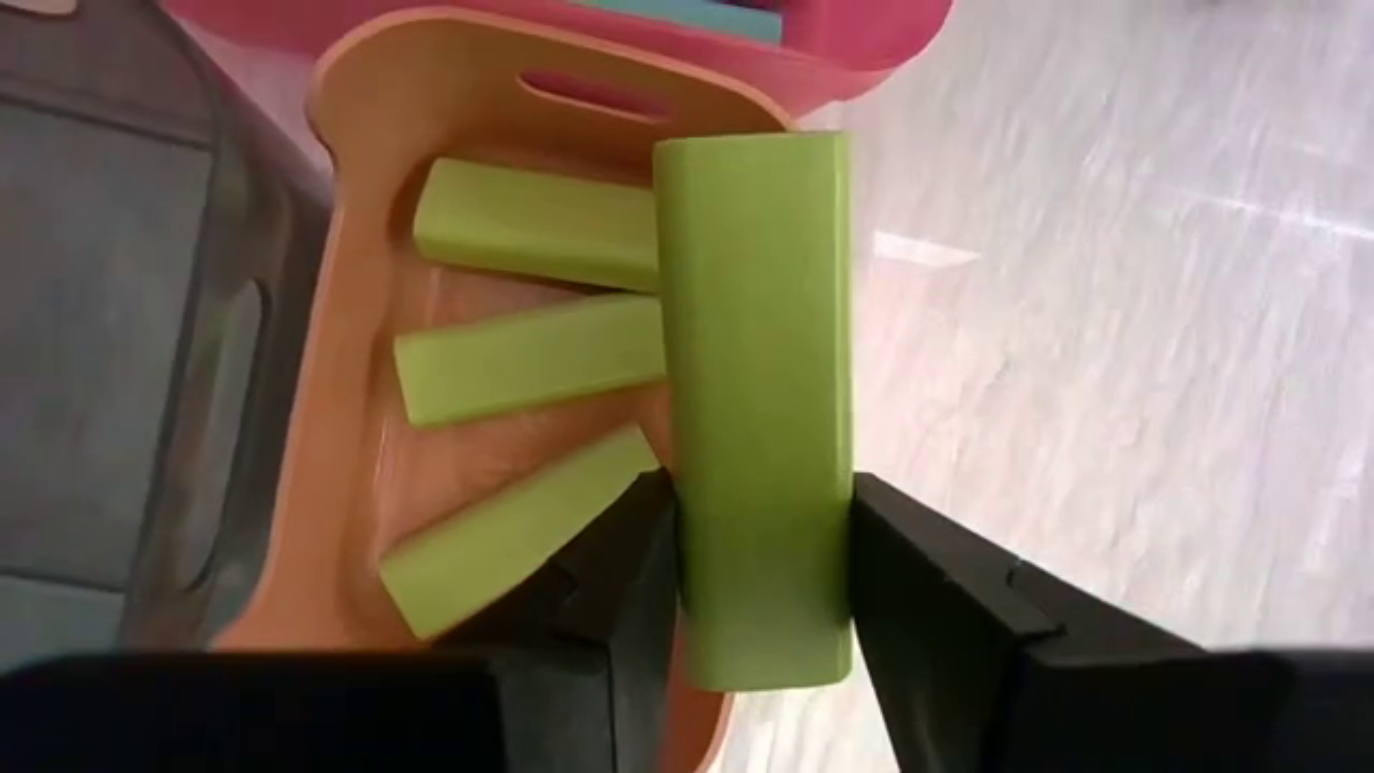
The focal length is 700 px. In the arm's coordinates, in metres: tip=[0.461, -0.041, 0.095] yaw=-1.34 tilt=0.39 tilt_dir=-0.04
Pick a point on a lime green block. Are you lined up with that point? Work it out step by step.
Lime green block: pixel (750, 387)
Going straight down, the gripper lands at: (754, 505)
Gap right in the picture ≈ -0.005 m
Gap up in the picture ≈ 0.019 m
Picture right, in the arm's axes = (cos(yaw), sin(yaw)) = (cos(-1.34), sin(-1.34)) = (0.229, -0.973)
Picture up, in the arm's axes = (-sin(yaw), cos(yaw)) = (0.973, 0.229)
Move = gap right × picture right + gap up × picture up = -0.005 × (0.229, -0.973) + 0.019 × (0.973, 0.229) = (0.017, 0.009) m
New position = tip + move = (0.461, -0.041) + (0.017, 0.009) = (0.478, -0.032) m
Distance to move = √(0.017² + 0.009²) = 0.019 m
Lined up (within 0.02 m)? 0.019 < 0.02, so yes
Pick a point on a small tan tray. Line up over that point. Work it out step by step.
Small tan tray: pixel (344, 323)
Going straight down, the gripper lands at: (754, 505)
Gap right in the picture ≈ -0.082 m
Gap up in the picture ≈ 0.034 m
Picture right, in the arm's axes = (cos(yaw), sin(yaw)) = (cos(-1.34), sin(-1.34)) = (0.229, -0.973)
Picture up, in the arm's axes = (-sin(yaw), cos(yaw)) = (0.973, 0.229)
Move = gap right × picture right + gap up × picture up = -0.082 × (0.229, -0.973) + 0.034 × (0.973, 0.229) = (0.014, 0.088) m
New position = tip + move = (0.461, -0.041) + (0.014, 0.088) = (0.475, 0.047) m
Distance to move = √(0.014² + 0.088²) = 0.089 m
Already lined up (within 0.02 m)? 0.089 ≥ 0.02, so no
